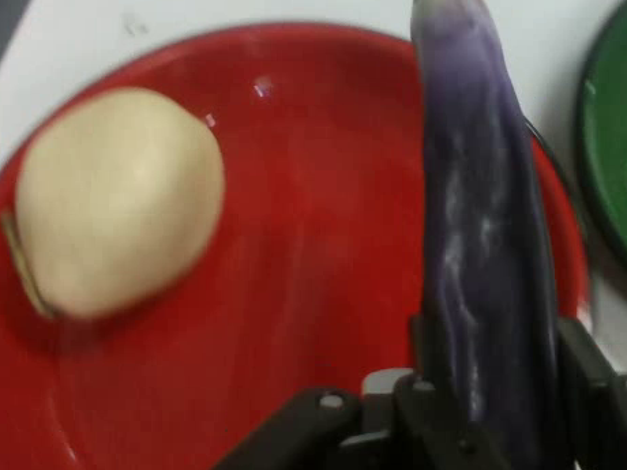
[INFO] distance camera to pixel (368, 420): 14 cm
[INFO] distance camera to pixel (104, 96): 33 cm
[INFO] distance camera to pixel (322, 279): 34 cm
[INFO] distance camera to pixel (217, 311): 34 cm
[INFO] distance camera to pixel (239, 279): 35 cm
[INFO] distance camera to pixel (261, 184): 36 cm
